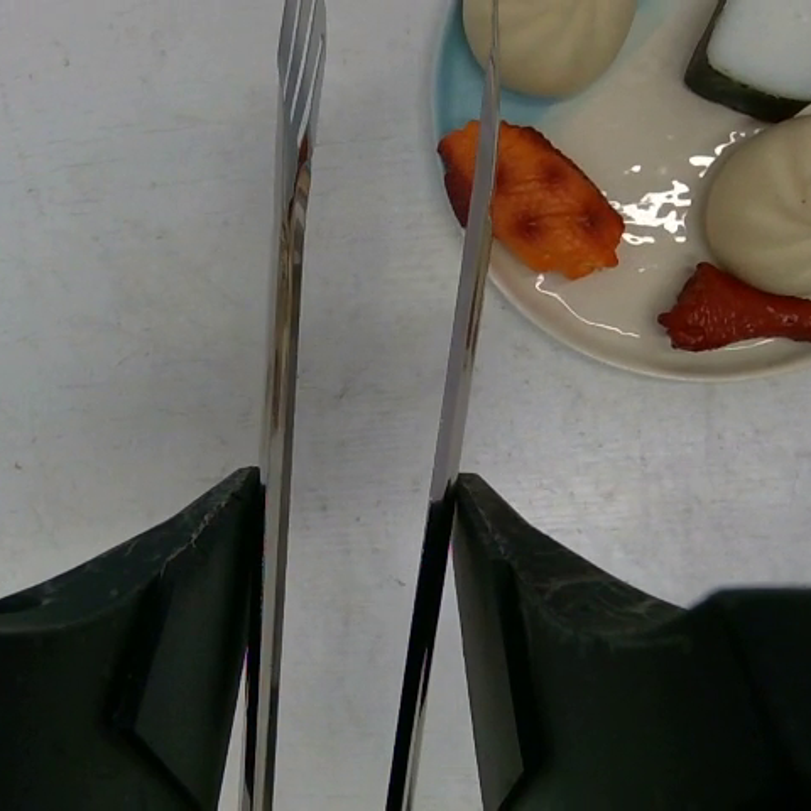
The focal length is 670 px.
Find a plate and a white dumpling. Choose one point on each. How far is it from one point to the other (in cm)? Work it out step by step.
Plate: pixel (642, 136), depth ≈ 24.7 cm
White dumpling: pixel (805, 203), depth ≈ 20.9 cm
Gap in the image plane ≈ 5.2 cm
Depth gap = 24.7 - 20.9 = 3.8 cm
Total distance = sqrt(gap in the image plane^2 + depth gap^2) = sqrt(5.2^2 + 3.8^2) = 6.4 cm
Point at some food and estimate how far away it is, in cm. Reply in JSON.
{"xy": [553, 218], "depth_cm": 23.6}
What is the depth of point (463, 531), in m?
0.13
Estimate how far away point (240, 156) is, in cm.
27.6
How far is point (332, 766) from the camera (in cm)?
31.6
